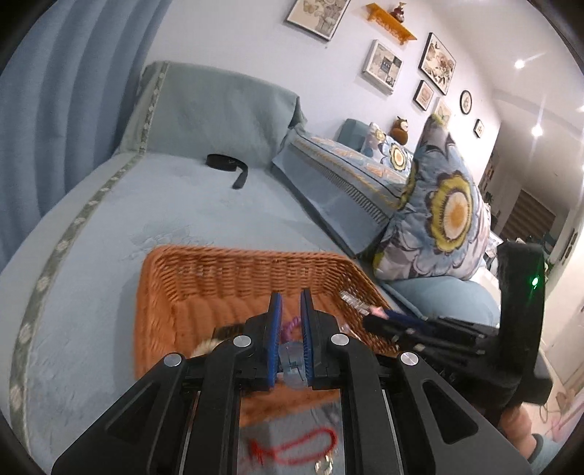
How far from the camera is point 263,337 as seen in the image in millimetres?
81

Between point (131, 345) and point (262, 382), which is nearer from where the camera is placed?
point (262, 382)

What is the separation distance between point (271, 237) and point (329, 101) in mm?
1133

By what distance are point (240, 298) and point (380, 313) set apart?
17.1 centimetres

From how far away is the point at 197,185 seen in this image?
0.59 m

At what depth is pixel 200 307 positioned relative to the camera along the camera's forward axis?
0.24 m

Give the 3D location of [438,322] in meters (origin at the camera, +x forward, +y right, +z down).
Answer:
(0.167, 0.137, 0.075)

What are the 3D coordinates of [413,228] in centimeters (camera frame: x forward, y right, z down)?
(40.9, 24.8, -2.8)

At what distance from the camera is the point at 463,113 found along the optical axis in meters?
1.56

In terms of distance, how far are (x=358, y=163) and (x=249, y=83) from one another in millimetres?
668

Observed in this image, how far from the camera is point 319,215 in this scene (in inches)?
26.39

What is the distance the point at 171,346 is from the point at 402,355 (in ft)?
0.66

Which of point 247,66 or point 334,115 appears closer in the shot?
point 247,66

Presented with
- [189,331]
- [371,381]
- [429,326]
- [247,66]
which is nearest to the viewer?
[371,381]

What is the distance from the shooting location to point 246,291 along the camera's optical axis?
0.923 feet

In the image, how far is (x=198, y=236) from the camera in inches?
14.79

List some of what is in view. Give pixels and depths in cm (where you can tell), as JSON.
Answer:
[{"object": "orange wicker basket", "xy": [204, 277], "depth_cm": 25.4}, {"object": "red cord bracelet", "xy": [299, 446]}, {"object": "flowered pillow", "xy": [442, 219], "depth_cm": 38.7}, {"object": "headboard cushion", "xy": [218, 113], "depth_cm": 85.2}, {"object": "black strap", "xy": [227, 166], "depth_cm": 85.6}, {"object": "purple beaded bracelet", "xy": [288, 326]}]

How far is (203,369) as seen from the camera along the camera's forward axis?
0.06 metres
